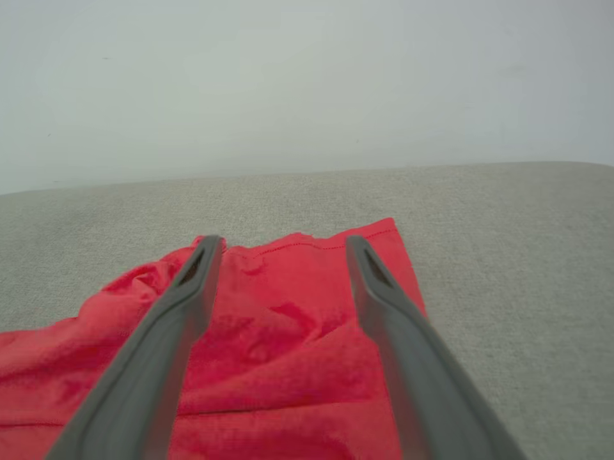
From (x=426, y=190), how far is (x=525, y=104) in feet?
0.960

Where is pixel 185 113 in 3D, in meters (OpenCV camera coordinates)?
(-0.219, -0.212, 0.544)

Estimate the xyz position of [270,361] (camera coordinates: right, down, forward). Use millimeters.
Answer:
(-23, 83, 196)

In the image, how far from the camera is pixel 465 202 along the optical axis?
0.338m

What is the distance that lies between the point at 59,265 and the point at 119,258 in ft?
0.228

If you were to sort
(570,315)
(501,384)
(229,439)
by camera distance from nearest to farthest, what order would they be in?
(229,439) → (501,384) → (570,315)

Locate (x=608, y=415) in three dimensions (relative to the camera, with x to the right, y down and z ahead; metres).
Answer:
(0.169, 0.104, 0.178)

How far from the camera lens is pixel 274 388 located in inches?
7.11

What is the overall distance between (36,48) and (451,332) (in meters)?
0.741

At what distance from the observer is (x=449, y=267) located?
0.267 meters

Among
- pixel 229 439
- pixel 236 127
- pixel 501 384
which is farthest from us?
pixel 236 127

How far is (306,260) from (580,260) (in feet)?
0.734

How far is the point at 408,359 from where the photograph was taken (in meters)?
0.070

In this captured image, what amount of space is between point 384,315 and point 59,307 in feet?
1.007

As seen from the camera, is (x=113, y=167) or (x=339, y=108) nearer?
(x=339, y=108)

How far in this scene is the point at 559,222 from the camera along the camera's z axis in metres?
0.306

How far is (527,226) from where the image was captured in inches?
11.88

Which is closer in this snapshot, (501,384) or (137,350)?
(137,350)

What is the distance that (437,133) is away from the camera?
1.777ft

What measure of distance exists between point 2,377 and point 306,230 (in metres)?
0.260

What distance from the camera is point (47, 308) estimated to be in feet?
0.856

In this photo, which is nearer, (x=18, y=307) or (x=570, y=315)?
(x=570, y=315)

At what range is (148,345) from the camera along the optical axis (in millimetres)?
65
